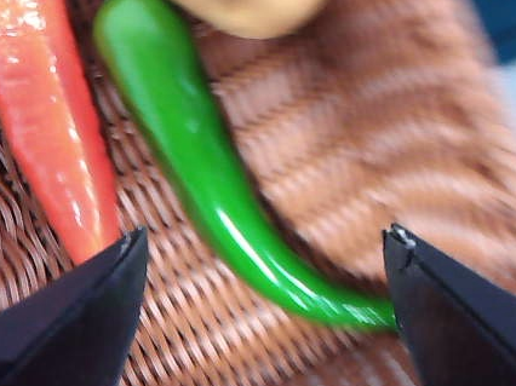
Prompt: Turn this picture through a half turn: is the brown wicker basket @ (368,120) then on the right or left of it?
Response: Left.

Prompt: Is a rightward sweep from the image centre the one that risks meeting the brown wicker basket @ (368,120)?
Response: Yes.

Prompt: If someone looks at this photo as it is, which side, right or left, should they search for the pepper @ (144,45)?
Response: Left.

